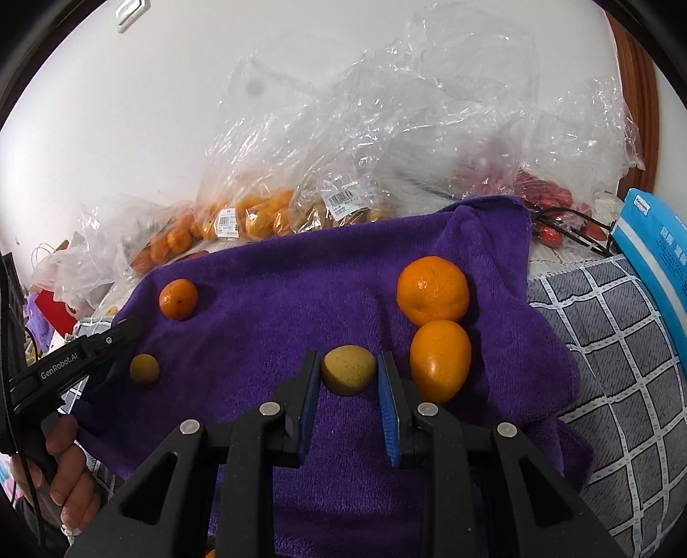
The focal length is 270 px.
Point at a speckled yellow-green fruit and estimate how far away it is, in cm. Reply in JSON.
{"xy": [348, 369], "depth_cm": 10.8}
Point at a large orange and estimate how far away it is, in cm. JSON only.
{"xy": [433, 290], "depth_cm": 13.3}
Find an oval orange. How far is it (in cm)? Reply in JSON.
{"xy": [440, 359], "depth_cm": 11.3}
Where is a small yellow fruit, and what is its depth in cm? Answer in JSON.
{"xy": [144, 368], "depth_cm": 15.8}
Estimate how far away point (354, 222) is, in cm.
24.0
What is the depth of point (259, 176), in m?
0.287
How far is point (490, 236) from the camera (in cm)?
18.1
